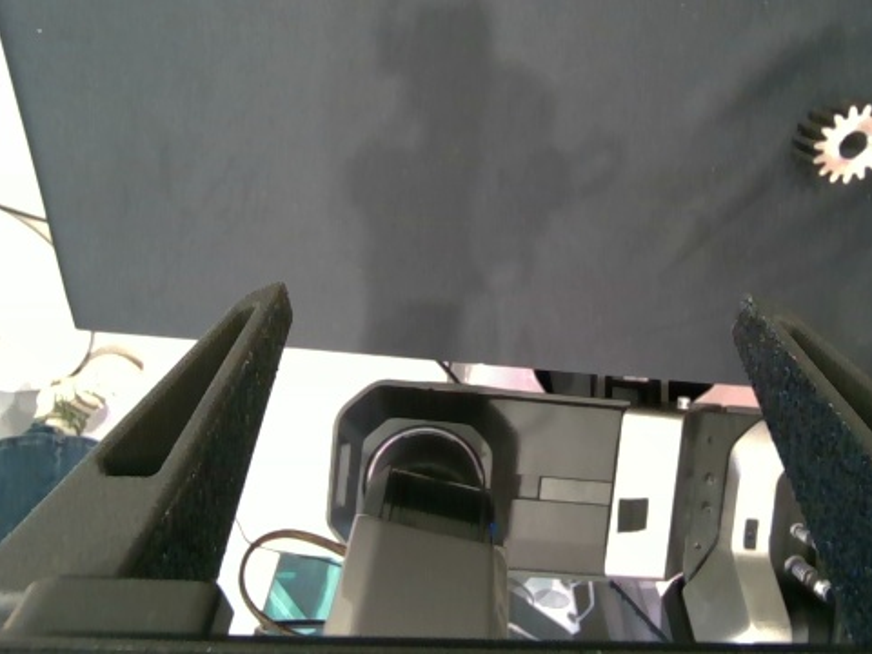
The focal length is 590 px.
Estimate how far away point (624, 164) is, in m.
0.348
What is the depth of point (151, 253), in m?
0.373
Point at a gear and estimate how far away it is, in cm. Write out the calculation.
Pixel: (845, 137)
Edges: (841, 113), (851, 179)
Size in pixels = √((851 − 841)² + (179 − 113)²) = 67 px
True size ≈ 3.8 cm
Distance from the camera = focal length × true size ÷ size in pixels = 590 × 3.8 ÷ 67 = 33.5 cm
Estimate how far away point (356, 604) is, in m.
0.249
